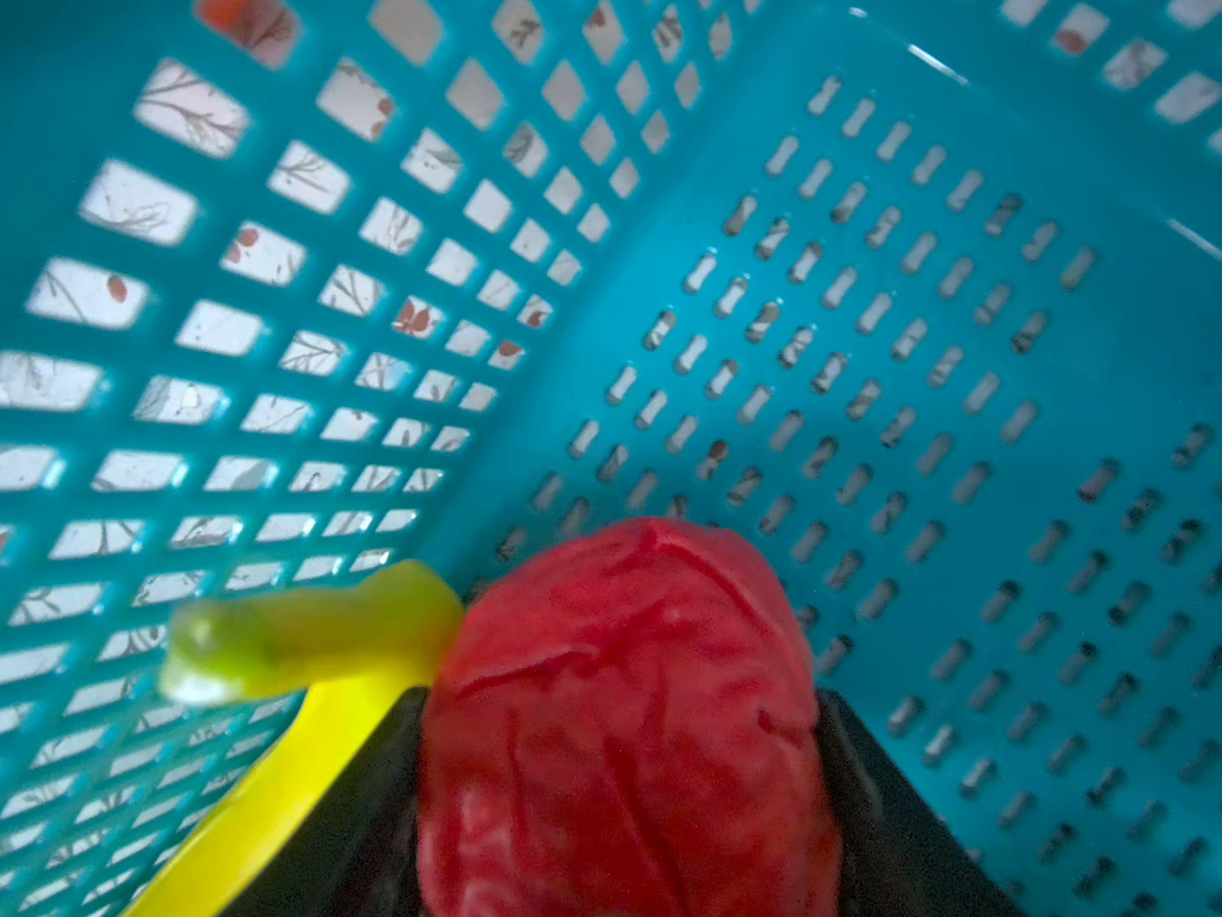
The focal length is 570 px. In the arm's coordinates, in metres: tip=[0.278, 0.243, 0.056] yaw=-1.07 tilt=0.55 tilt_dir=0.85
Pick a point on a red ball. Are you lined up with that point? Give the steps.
Red ball: at (625, 792)
Going straight down, the gripper lands at: (616, 723)
Gap right in the picture ≈ 0.007 m
Gap up in the picture ≈ 0.005 m (as if seen from straight overhead; perspective puts the point's pixel below the landing spot)
Picture right, in the arm's axes = (cos(yaw), sin(yaw)) = (cos(-1.07), sin(-1.07)) = (0.480, -0.877)
Picture up, in the arm's axes = (-sin(yaw), cos(yaw)) = (0.877, 0.480)
Move = gap right · picture right + gap up · picture up = 0.007 · (0.480, -0.877) + 0.005 · (0.877, 0.480) = (0.008, -0.004) m
Target = tip + move = (0.278, 0.243) + (0.008, -0.004) = (0.286, 0.239) m
Length of the move = √(0.008² + (-0.004)²) = 0.009 m
Lined up (within 0.02 m)? 0.009 < 0.02, so yes
